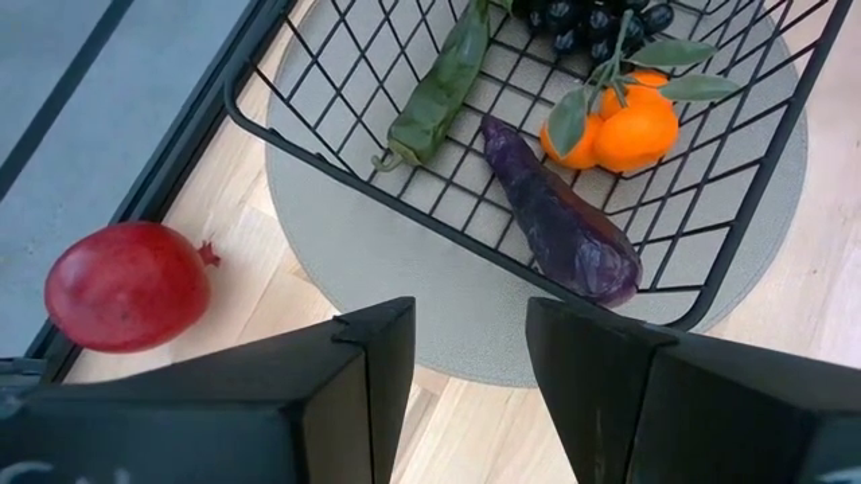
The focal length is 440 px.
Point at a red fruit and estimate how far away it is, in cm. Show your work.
Pixel: (127, 285)
Opposite edges: (112, 352), (145, 222)
Span in pixels = sqrt((145 - 112)^2 + (352 - 222)^2) = 134 px
Actual span: about 7.6 cm
Depth = focal length * actual span / span in pixels = 440 * 7.6 / 134 = 25.0 cm
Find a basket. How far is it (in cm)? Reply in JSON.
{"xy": [337, 170], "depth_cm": 18.8}
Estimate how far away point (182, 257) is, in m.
0.26
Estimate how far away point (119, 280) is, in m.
0.24
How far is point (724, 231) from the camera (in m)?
0.29
